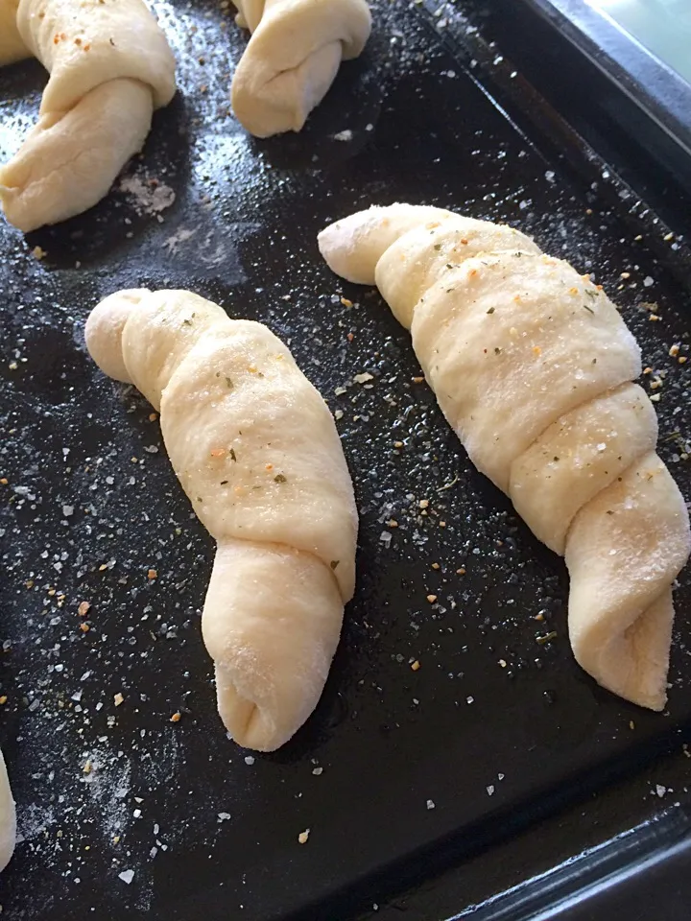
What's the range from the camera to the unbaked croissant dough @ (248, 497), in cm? 30.8 cm
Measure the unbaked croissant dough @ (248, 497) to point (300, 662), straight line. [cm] 4.2 cm
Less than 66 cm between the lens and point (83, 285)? yes
